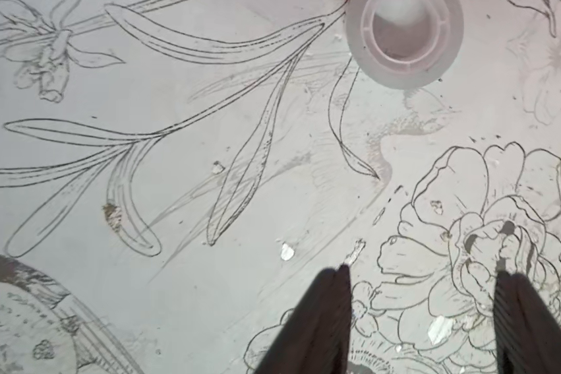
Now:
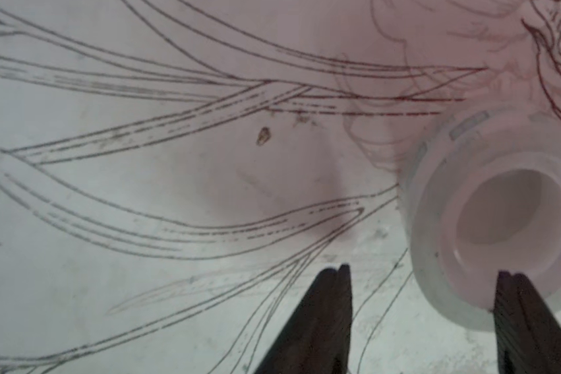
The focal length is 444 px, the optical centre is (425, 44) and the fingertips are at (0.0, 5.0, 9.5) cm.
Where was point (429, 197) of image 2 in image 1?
[358, 5]
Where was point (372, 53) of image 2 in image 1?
out of view
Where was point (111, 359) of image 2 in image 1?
[191, 131]
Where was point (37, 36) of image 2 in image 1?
out of view
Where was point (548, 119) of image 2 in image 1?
out of view
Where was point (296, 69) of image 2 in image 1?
out of view
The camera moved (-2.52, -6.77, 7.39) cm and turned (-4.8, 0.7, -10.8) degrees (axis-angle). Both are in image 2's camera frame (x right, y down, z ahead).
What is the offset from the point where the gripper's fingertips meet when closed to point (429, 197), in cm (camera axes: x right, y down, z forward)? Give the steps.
Match in image 1: (358, 5)
Lens distortion: small
Corrected for the turn = (358, 5) rotated by (4.8, -0.7, 10.8) degrees = (364, -45)
Parallax in y = -45 − 197 = -242 px
Pixels from centre = -45 − 44 = -89 px
Depth = (focal length × move down − pixels from centre × move ahead) / parallax = (444 × (-6.77) − (-89) × 7.39) / (-242) = (-3005.88 − (-657.71)) / (-242) = -2348.17 / (-242) = 9.7 cm
Right of the camera ≈ 0.1 cm
Down from the camera ≈ 3.1 cm
Offset = (right, down, depth) − fingertips = (0.1, 3.1, 9.7) − (0.0, 5.0, 9.5) = (0.1, -1.9, 0.2) cm
Would closing now pinch that exact spot? maybe
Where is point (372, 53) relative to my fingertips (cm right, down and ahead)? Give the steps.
Match in image 1: out of view, so can't triangulate
Depth by eye ≈ 9.9 cm
Right of the camera = (x − centre x) × depth / focal length = (372 − 425) × 9.9 / 444 = -1.2 cm
Down from the camera = (y − centre y) × depth / focal length = (53 − 44) × 9.9 / 444 = 0.2 cm
Offset = (right, down, depth) − fingertips = (-1.2, 0.2, 9.9) − (0.0, 5.0, 9.5) = (-1.2, -4.8, 0.4) cm
Would closing now pinch that exact spot? no
